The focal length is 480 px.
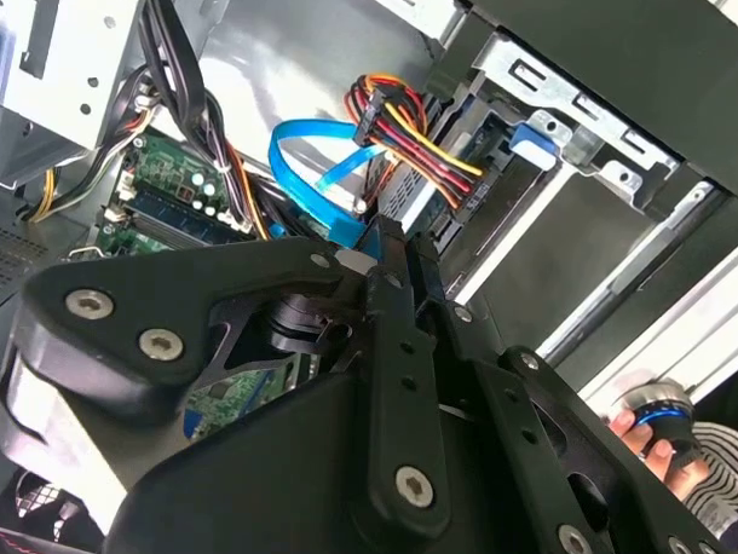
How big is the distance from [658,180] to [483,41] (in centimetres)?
8.3

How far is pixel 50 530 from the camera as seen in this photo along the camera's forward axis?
0.304m

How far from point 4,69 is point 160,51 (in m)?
0.060

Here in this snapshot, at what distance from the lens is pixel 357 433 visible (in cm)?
7.6

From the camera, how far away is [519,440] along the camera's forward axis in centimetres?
8.4

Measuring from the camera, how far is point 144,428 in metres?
0.070

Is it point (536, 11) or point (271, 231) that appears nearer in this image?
point (536, 11)

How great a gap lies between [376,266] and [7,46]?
13.9 cm

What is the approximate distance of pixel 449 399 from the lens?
0.364ft

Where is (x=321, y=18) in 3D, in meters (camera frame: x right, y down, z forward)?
(-0.029, -0.158, 0.290)

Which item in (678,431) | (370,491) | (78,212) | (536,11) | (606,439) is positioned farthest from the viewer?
(678,431)

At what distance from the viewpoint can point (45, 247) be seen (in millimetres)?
316

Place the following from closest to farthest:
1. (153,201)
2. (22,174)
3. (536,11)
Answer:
(536,11), (22,174), (153,201)

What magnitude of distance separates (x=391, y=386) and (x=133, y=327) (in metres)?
0.042

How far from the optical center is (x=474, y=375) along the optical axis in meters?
0.101

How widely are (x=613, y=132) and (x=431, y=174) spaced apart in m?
0.063

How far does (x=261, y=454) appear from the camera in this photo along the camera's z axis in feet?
0.224

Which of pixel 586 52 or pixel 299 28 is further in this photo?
pixel 299 28

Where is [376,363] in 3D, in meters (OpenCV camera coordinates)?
(0.001, 0.015, 0.086)

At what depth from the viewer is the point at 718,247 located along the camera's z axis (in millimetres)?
175

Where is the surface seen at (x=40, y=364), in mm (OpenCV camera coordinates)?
(-47, 13, 68)

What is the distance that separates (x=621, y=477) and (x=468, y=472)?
3.6 cm

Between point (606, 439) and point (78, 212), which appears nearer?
point (606, 439)
